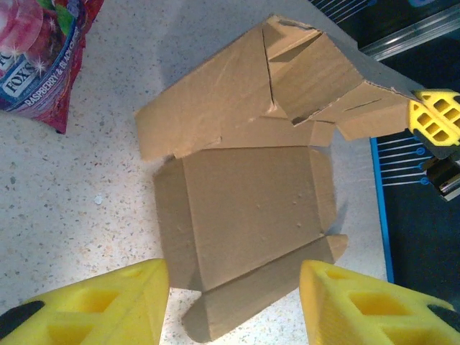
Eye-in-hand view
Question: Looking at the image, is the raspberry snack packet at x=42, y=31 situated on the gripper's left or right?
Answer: Should be left.

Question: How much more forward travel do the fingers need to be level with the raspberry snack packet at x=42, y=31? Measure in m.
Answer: 0.155 m or so.

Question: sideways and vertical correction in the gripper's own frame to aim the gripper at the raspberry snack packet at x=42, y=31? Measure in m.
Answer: The gripper should go 0.140 m to the left and 0.072 m up.

